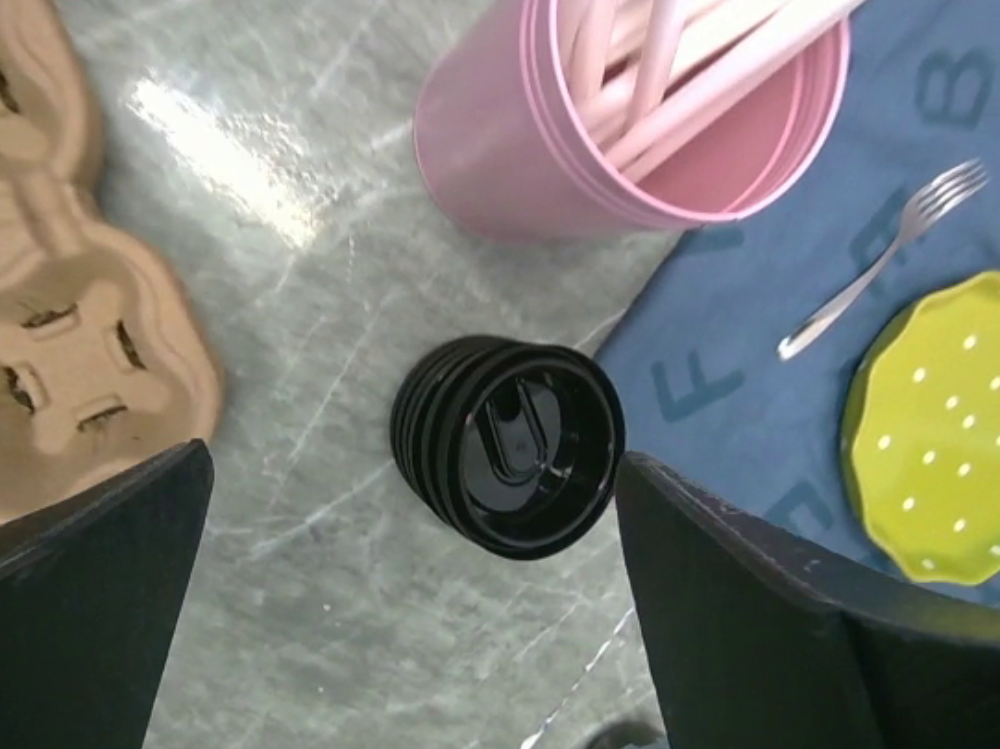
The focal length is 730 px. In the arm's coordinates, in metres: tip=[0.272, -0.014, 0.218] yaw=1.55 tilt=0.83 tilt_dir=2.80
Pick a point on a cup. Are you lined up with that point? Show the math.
Cup: at (509, 161)
Where the gripper would land, going straight down: (290, 374)
Offset right in the image ~ 0.066 m
Offset up in the image ~ 0.084 m
Image right, in the arm's axes = (cos(yaw), sin(yaw)) = (cos(1.55), sin(1.55)) = (0.021, 1.000)
Image up, in the arm's axes = (-sin(yaw), cos(yaw)) = (-1.000, 0.021)
Move = offset right * image right + offset up * image up = 0.066 * (0.021, 1.000) + 0.084 * (-1.000, 0.021) = (-0.083, 0.068) m
Target = tip + move = (0.272, -0.014) + (-0.083, 0.068) = (0.189, 0.054) m
Length of the move = sqrt((-0.083)**2 + 0.068**2) = 0.107 m
Lined up (within 0.02 m)? 0.107 >= 0.02, so no
